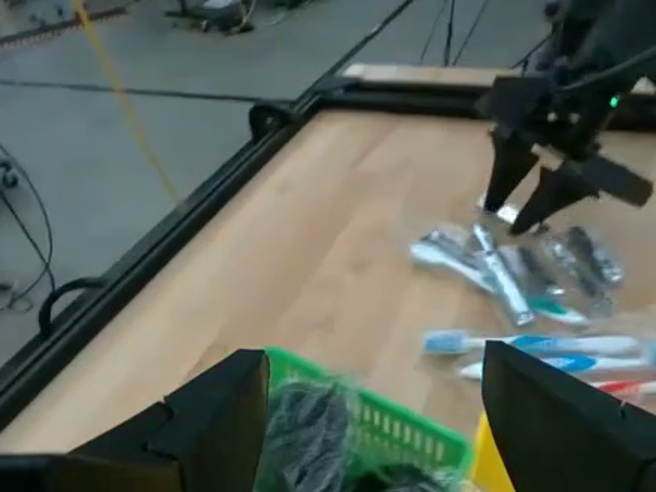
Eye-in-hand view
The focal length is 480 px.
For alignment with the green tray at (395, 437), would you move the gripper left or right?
Right
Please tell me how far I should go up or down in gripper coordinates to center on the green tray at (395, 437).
Down 5.4 inches
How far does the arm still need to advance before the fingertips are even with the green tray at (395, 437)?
5.7 inches
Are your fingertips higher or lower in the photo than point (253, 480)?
Higher
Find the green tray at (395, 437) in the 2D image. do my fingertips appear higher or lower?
Higher
